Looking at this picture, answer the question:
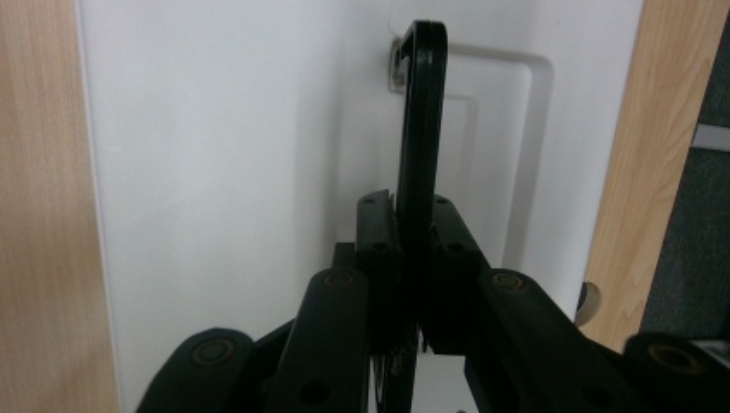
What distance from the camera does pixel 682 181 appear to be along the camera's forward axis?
1.15m

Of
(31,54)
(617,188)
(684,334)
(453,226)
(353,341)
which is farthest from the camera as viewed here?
(684,334)

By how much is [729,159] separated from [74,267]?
164.3 centimetres

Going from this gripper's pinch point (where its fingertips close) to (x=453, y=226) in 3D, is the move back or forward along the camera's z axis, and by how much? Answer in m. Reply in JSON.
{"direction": "back", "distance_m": 0.024}

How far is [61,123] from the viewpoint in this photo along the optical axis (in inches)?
8.63

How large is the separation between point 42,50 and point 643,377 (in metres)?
0.29

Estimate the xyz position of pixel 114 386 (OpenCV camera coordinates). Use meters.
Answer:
(-0.181, 0.131, 0.269)

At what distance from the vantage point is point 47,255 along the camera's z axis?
23.6 centimetres

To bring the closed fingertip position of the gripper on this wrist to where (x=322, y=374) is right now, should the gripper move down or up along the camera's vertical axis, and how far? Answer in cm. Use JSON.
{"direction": "down", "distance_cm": 1.7}

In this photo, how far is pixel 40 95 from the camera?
213 mm

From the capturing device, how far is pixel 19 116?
21.4 cm

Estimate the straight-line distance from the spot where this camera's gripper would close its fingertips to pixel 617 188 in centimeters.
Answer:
31.5

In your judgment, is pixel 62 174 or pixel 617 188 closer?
pixel 62 174

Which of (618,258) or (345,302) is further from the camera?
(618,258)

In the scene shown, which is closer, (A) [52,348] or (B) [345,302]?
(B) [345,302]

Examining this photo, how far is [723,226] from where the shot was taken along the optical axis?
1248 millimetres

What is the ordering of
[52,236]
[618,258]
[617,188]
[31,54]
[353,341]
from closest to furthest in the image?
1. [353,341]
2. [31,54]
3. [52,236]
4. [617,188]
5. [618,258]

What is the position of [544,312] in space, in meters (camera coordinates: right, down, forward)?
(0.031, 0.018, 0.064)

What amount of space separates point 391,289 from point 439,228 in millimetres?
19

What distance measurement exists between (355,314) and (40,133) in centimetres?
25.1

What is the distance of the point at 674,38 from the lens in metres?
0.31

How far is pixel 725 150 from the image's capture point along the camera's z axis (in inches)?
44.54

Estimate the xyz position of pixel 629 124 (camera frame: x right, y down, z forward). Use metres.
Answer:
(0.229, -0.070, 0.321)

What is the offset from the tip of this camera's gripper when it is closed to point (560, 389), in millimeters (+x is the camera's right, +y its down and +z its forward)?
(17, 18, -64)

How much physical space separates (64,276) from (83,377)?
78 mm

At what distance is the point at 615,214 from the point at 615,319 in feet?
0.39

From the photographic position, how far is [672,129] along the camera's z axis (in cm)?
33.5
